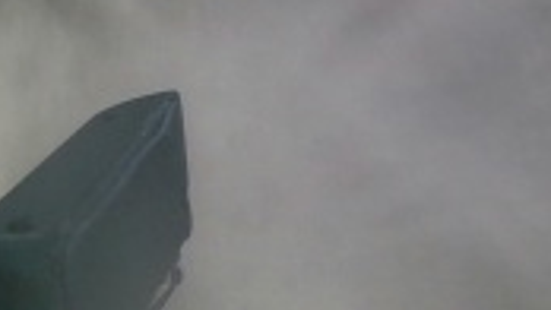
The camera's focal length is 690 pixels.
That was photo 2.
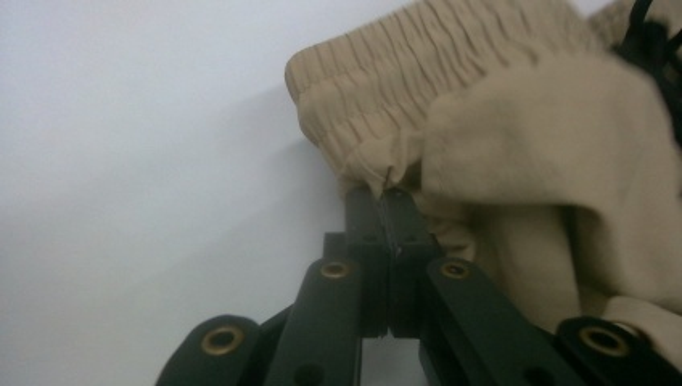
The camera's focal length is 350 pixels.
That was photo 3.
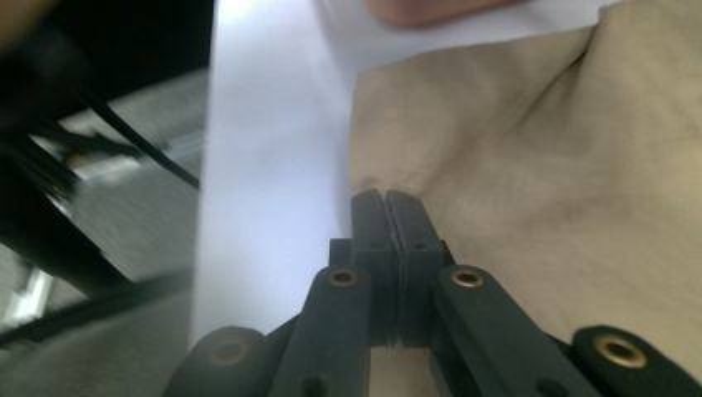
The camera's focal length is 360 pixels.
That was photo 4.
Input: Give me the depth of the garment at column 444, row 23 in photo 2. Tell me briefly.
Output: 15.6 cm or so.
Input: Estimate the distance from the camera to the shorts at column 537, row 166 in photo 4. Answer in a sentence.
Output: I'd say 12.8 cm.
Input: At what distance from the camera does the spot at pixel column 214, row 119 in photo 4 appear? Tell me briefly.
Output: 20.0 cm or so.
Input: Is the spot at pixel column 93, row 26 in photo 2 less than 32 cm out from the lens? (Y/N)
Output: Y.
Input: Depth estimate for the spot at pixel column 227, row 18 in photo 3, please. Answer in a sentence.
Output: I'd estimate 19.7 cm.
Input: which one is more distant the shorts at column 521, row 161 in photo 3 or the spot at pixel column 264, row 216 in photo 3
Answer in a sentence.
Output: The spot at pixel column 264, row 216 in photo 3 is the farther one.
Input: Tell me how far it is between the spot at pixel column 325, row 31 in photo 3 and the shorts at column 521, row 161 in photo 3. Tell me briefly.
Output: 15.1 cm or so.
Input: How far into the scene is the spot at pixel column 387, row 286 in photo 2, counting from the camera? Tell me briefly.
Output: Looks like 13.6 cm.
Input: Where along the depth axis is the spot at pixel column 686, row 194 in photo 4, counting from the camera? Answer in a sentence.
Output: The depth is 10.8 cm.
